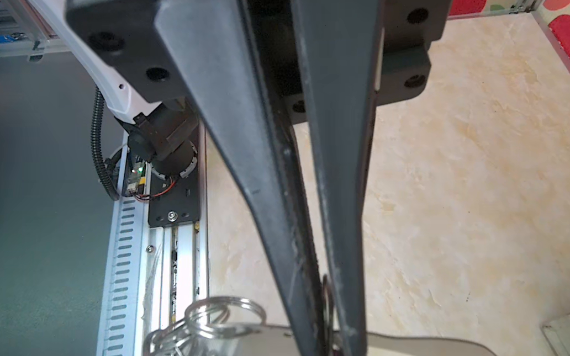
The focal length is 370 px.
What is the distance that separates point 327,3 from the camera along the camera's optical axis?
0.07 metres

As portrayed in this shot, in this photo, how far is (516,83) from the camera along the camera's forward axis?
2.149 ft

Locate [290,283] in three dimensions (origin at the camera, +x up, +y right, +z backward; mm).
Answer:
(-20, 2, -77)

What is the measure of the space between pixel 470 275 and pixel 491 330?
69mm

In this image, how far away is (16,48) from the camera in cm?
74.2

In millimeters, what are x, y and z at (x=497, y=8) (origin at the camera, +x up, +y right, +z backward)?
(374, 502, -802)

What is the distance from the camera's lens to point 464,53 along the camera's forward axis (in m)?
0.69

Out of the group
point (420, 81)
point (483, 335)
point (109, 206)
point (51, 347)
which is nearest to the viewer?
point (420, 81)

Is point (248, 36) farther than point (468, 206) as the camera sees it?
No

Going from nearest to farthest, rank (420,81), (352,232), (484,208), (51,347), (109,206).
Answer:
(352,232)
(420,81)
(51,347)
(484,208)
(109,206)

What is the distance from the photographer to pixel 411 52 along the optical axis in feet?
0.39

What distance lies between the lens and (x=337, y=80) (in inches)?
2.96

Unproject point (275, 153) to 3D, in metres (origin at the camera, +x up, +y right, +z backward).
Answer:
(0.005, -0.001, -0.077)

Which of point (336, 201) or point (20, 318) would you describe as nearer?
point (336, 201)

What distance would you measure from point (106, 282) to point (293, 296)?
0.52 m

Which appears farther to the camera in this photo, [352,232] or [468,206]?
[468,206]

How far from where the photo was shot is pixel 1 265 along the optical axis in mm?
552

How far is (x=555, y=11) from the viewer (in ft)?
2.36

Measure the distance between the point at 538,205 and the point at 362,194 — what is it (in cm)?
60.6

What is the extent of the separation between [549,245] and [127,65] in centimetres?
61.1

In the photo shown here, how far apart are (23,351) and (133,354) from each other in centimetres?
13.1

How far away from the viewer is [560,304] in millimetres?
478

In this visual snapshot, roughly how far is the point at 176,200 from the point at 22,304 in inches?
8.61
